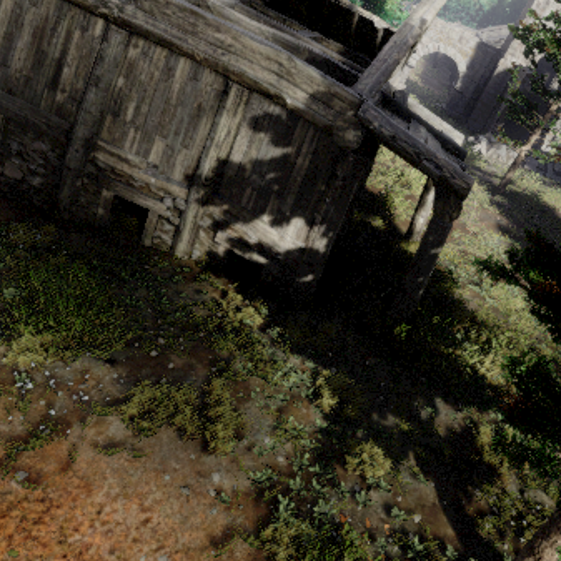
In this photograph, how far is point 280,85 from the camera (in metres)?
9.12

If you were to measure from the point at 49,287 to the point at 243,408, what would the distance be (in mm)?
3295

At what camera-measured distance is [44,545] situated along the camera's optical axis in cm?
596

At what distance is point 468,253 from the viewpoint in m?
15.1

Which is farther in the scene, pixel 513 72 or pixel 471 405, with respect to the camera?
pixel 513 72

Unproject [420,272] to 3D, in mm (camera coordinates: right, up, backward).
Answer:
(2635, 179, -9711)

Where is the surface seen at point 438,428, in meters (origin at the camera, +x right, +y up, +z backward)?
(2.57, -2.34, -8.56)

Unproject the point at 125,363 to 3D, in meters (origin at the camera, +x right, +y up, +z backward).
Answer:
(-2.02, -1.06, -7.78)

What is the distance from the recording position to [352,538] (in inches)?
265

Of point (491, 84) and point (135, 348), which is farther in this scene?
point (491, 84)

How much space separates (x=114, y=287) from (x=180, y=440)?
3516 mm

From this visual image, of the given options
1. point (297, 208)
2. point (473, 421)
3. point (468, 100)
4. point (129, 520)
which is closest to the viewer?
point (129, 520)

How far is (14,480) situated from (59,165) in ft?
21.2

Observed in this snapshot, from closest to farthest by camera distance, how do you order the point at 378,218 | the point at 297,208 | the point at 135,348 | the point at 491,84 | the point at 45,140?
the point at 135,348 < the point at 297,208 < the point at 45,140 < the point at 378,218 < the point at 491,84

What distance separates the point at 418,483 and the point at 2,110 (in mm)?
9889

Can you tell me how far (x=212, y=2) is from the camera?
11294mm

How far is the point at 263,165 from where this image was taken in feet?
32.1

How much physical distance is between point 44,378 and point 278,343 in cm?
355

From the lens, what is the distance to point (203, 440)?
7262mm

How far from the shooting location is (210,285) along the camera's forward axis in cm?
1048

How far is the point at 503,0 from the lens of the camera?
226 feet

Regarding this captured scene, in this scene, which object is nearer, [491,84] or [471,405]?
[471,405]

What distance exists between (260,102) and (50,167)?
441cm
